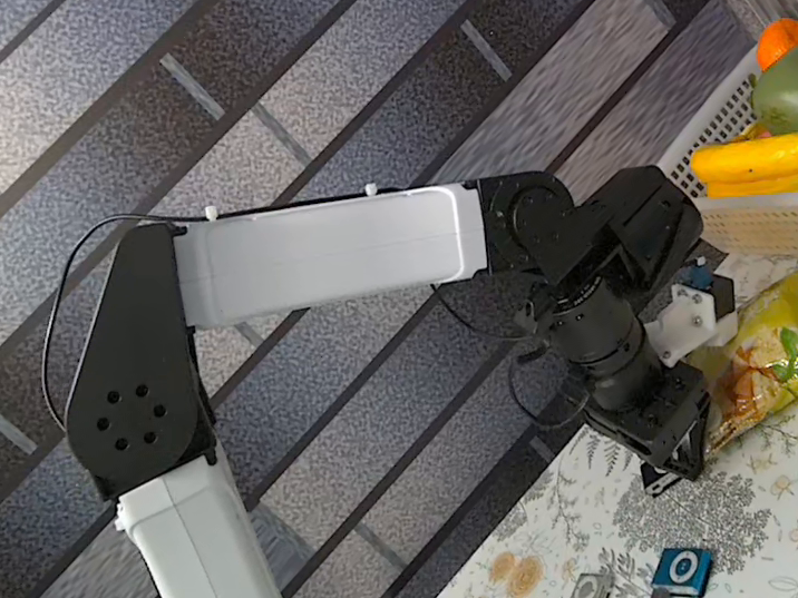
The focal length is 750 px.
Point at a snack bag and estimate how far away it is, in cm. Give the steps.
Pixel: (782, 355)
Edge pixels: (737, 332), (785, 406)
Size in the image = √((785 - 737)² + (406 - 332)²) = 88 px
Real size ≈ 6.4 cm
Distance from the camera = focal length × real size / size in the image = 750 × 6.4 / 88 = 54.5 cm
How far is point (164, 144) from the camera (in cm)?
69.8
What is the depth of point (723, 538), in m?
0.535
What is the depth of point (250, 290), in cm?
42.2
